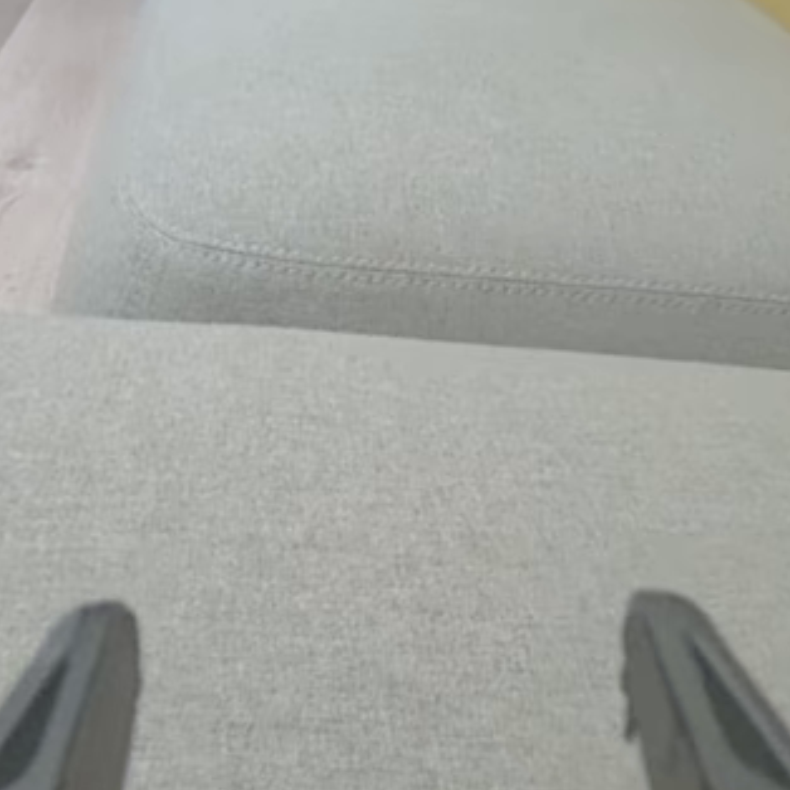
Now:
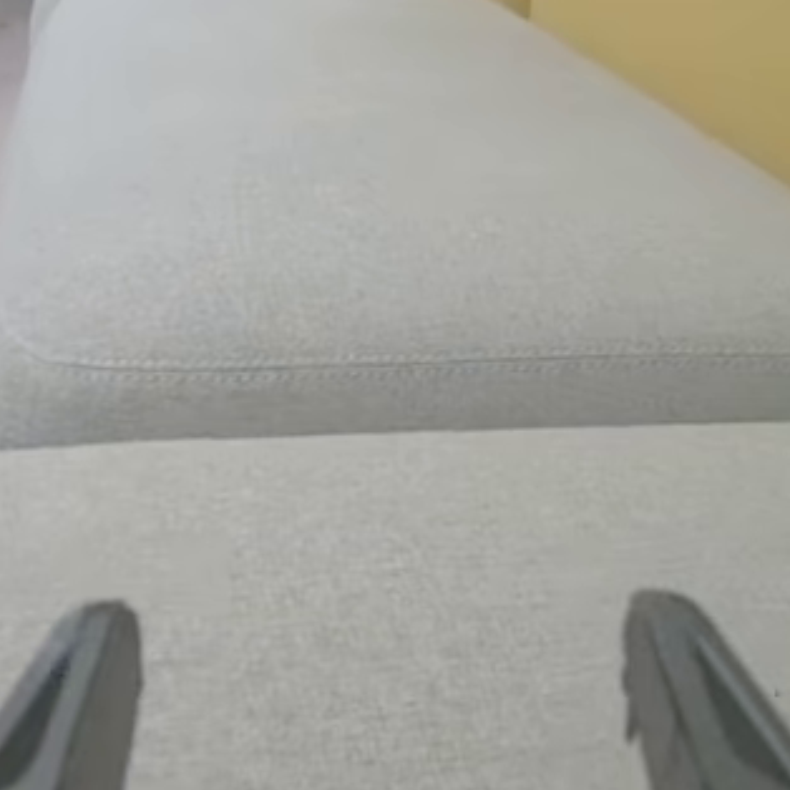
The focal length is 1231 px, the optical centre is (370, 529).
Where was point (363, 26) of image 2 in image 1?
out of view
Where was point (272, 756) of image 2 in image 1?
[418, 650]
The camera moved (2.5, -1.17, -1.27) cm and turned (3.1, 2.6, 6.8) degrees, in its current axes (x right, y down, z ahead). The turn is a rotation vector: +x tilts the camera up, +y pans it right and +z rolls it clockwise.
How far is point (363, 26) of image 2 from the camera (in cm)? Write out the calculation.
In image 1: out of view, so can't triangulate
Depth by eye ≈ 115.1 cm
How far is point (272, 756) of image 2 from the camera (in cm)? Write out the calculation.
In image 1: (418, 650)
Lens distortion: small
With the camera's turn undone = (418, 650) rotated by (-3.1, -2.6, -6.8) degrees = (380, 714)
Parallax in x = 380 − 272 = 108 px
Pixels from centre = 380 − 370 = 10 px
Depth = (focal length × move right − pixels from centre × move ahead) / parallax = (1231 × 2.5 − 10 × (-1.27)) / 108 = (3077.5 − (-12.7)) / 108 = 3090.2 / 108 = 28.6 cm
